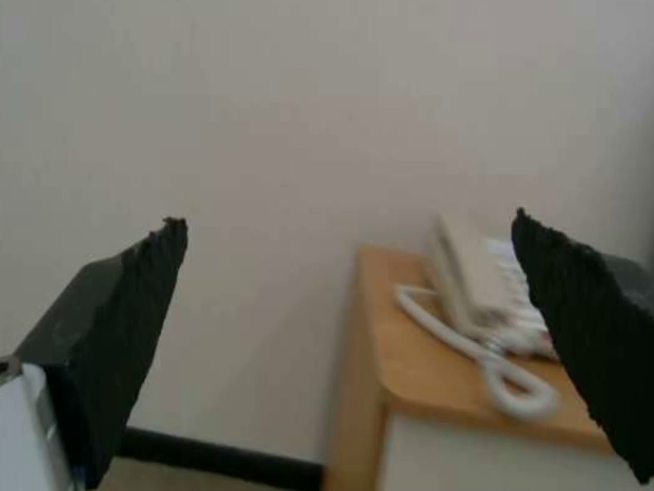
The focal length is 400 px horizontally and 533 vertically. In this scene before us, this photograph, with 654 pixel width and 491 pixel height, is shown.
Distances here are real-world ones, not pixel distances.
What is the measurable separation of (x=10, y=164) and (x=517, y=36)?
0.835 metres

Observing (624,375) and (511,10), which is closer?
(624,375)

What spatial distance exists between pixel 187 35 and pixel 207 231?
0.239 meters

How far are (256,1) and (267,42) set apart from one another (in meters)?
0.046

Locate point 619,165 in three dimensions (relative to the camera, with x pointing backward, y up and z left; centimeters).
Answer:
(-65.1, 9.8, -47.6)

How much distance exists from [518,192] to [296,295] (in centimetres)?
39.9

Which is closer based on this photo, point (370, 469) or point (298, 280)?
point (370, 469)

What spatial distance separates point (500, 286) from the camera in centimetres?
42.6

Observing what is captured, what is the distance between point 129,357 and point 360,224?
603mm

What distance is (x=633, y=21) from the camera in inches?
23.28

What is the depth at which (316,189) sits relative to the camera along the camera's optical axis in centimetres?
66.7

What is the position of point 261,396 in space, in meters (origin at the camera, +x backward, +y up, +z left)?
(-0.785, -0.220, 0.128)

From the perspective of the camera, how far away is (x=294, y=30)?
599 millimetres

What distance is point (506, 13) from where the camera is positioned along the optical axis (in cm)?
58.9

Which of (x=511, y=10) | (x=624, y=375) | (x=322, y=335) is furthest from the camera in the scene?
(x=322, y=335)

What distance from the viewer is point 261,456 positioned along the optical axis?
2.680 feet

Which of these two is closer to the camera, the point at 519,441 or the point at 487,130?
the point at 519,441

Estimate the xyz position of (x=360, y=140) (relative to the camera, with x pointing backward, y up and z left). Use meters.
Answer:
(-0.644, 0.127, -0.055)

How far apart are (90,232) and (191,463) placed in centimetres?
39.4

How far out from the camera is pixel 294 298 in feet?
2.377

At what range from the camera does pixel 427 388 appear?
36.0cm

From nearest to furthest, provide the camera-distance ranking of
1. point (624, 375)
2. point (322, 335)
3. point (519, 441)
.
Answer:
1. point (624, 375)
2. point (519, 441)
3. point (322, 335)

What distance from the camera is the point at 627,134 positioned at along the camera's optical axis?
0.637 m
